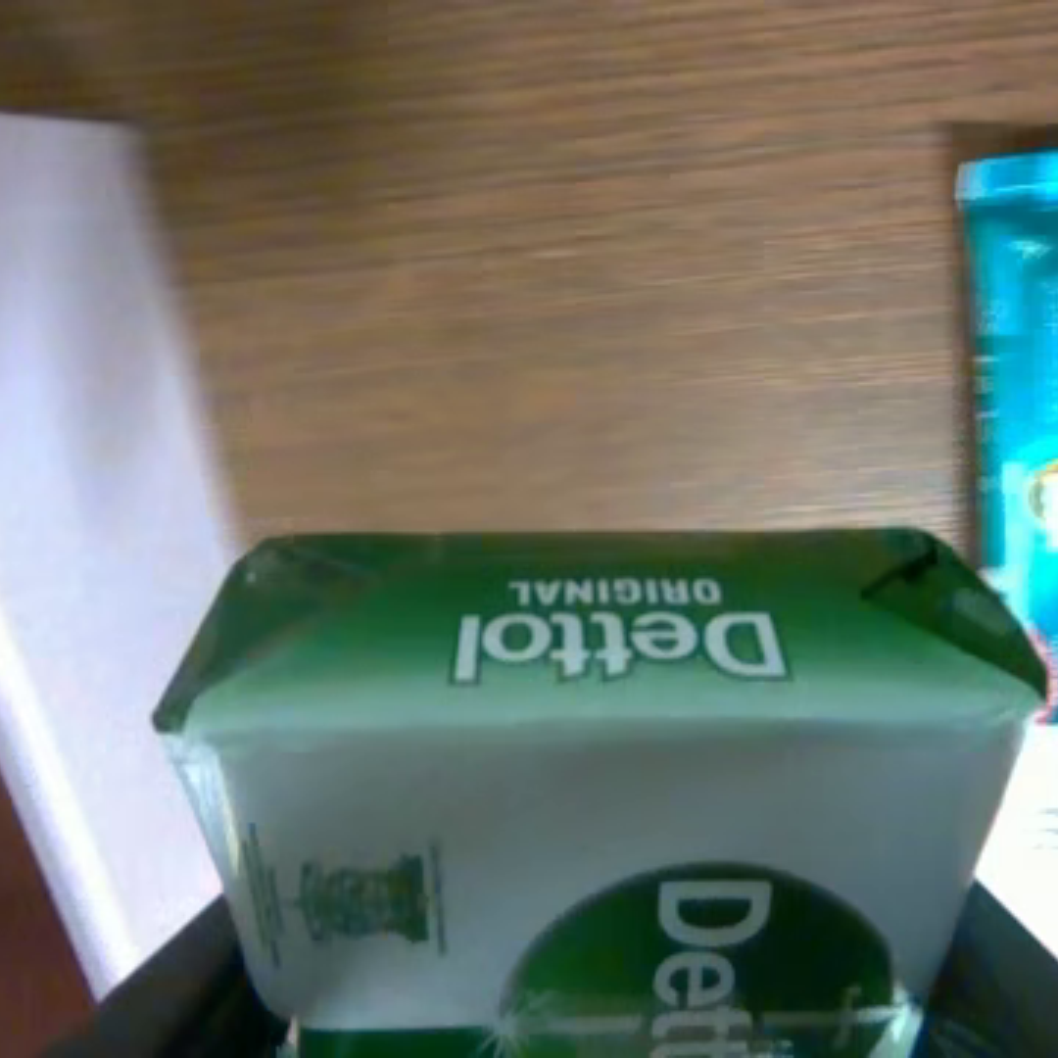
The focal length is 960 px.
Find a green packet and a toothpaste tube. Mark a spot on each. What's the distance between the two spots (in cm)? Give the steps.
Green packet: pixel (592, 768), depth ≈ 5.6 cm
Toothpaste tube: pixel (1050, 204), depth ≈ 18.9 cm
Offset across the image ≈ 12.3 cm
Depth offset = 18.9 - 5.6 = 13.3 cm
Distance = √(offset across the image² + depth offset²) = √(12.3² + 13.3²) = 18.1 cm
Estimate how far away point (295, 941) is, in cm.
6.1
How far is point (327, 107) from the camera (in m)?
0.20
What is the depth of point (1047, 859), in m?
0.25
